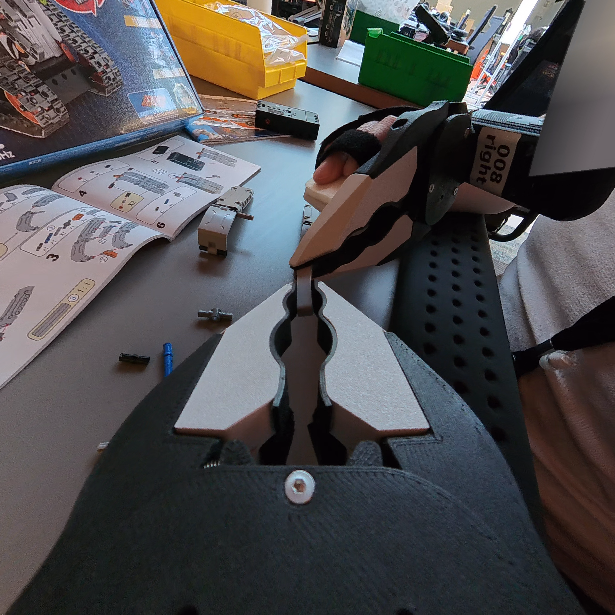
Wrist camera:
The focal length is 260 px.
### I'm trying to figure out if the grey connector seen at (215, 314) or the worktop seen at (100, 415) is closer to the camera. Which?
worktop

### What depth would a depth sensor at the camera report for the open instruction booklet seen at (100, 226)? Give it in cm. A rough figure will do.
20

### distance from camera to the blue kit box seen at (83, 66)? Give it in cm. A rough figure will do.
23

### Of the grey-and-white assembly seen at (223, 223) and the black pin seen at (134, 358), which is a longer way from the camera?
grey-and-white assembly

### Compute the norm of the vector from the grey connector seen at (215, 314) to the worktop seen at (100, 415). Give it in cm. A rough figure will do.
9

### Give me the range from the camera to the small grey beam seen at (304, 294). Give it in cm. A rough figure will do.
14

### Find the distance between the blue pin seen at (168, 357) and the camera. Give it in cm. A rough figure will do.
16

